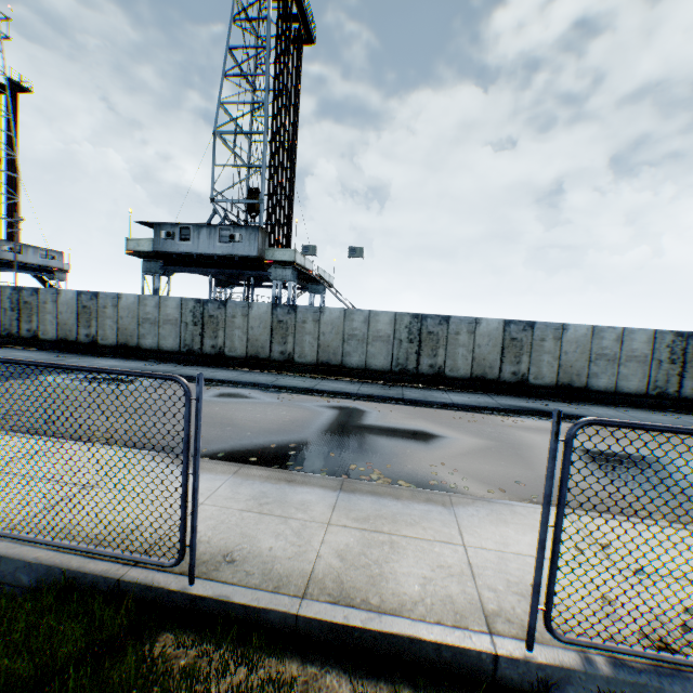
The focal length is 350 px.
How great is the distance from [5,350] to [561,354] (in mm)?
27572

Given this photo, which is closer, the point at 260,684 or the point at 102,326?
the point at 260,684

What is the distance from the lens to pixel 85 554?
3.92m

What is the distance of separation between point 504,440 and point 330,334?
9.39 metres

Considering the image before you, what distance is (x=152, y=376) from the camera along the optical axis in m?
3.52

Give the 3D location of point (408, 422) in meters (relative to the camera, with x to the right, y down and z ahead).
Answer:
(1.95, 2.40, 10.88)

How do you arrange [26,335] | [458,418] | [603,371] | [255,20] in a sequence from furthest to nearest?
[255,20] > [26,335] > [603,371] > [458,418]

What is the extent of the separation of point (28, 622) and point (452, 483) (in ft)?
20.3

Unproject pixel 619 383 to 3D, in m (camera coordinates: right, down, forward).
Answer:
(11.97, 1.64, 15.17)

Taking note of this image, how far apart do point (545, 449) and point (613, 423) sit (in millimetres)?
7355

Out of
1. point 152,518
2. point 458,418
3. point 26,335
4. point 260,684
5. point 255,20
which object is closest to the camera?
point 260,684

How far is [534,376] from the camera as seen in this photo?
15664mm

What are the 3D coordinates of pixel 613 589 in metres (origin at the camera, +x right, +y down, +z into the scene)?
(3.07, 2.80, 3.99)

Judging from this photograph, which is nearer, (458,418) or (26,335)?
(458,418)

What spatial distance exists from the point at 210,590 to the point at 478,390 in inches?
571

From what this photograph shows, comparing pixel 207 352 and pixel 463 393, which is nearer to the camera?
pixel 463 393

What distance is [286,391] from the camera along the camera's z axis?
14.1 m

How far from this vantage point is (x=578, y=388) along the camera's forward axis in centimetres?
1542

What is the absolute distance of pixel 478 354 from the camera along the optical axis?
16.0 m

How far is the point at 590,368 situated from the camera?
1530cm

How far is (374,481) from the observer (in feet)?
22.0

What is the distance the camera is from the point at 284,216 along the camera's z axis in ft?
93.8

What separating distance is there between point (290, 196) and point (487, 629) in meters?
29.1
